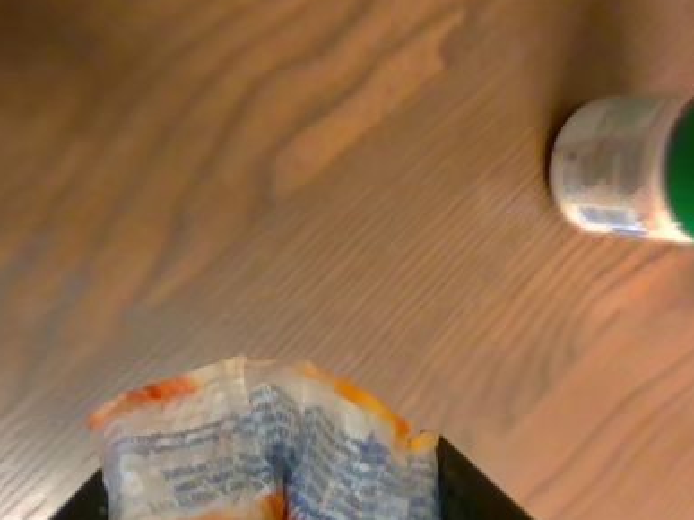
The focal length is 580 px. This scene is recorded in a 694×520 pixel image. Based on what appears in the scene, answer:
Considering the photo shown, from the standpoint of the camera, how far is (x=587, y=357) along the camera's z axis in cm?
34.7

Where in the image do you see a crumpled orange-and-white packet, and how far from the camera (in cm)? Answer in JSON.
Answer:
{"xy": [268, 467], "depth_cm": 7.1}

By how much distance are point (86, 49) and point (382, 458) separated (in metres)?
0.185

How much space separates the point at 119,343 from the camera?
217 mm

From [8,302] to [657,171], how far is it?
10.18 inches

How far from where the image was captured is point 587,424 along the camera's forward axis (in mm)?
355

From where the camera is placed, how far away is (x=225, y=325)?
0.780 ft

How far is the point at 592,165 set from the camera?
0.279m

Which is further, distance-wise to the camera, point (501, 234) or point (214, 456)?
point (501, 234)

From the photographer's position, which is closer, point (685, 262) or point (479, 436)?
point (479, 436)

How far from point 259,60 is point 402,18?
0.070m

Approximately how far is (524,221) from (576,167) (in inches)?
1.45

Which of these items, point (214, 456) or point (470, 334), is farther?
point (470, 334)

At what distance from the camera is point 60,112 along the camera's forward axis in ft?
0.645

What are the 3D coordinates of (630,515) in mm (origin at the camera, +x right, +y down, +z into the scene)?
(178, 162, 388)

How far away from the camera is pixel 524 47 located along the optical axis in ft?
0.969

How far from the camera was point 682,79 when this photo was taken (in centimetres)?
35.3

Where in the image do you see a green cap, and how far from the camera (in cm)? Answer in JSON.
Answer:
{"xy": [689, 167], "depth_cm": 24.5}

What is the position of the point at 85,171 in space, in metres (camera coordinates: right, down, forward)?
(-0.096, -0.033, 0.203)
